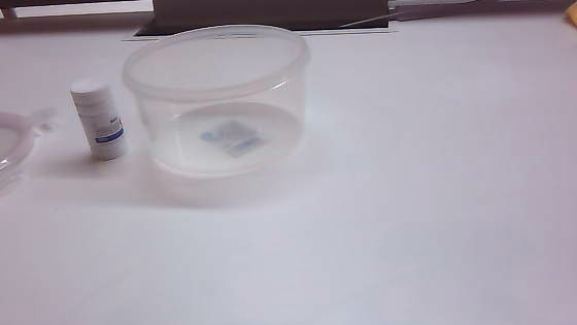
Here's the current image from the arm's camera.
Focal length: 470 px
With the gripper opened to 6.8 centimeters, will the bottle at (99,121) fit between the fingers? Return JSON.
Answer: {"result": true}
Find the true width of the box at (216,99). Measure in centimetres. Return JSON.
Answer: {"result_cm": 12.9}
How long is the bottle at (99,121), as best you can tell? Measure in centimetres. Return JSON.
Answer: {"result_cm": 6.8}
